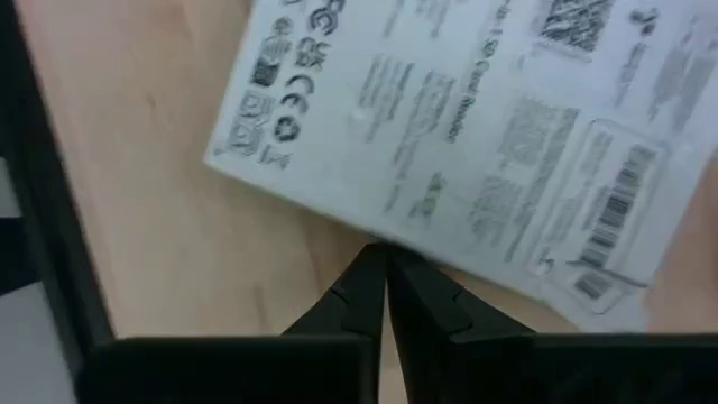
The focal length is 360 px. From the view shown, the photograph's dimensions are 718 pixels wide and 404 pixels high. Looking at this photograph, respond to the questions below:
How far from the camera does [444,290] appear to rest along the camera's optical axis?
75 mm

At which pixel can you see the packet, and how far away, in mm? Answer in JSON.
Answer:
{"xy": [392, 229], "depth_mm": 89}

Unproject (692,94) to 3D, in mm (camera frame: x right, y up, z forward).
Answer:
(75, 24, 81)

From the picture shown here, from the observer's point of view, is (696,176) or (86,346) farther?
(86,346)

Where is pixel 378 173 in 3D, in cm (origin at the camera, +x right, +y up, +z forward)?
(0.5, 0.7, 8.7)

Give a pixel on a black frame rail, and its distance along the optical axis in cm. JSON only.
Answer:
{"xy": [46, 168], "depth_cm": 11.1}

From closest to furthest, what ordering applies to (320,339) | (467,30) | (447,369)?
(320,339) → (447,369) → (467,30)

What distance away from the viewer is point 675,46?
0.263 ft

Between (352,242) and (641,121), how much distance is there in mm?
75

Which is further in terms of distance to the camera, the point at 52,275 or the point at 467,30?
the point at 52,275

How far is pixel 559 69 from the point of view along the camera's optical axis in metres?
0.081

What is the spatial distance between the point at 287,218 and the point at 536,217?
0.064 metres

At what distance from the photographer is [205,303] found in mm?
108

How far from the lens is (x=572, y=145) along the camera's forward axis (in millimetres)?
83

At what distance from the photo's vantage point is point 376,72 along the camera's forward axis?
0.278 ft

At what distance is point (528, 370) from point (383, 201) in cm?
5.4

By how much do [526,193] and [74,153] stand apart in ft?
0.420

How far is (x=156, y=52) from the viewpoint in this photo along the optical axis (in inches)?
4.12

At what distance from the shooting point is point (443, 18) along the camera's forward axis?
0.082 metres
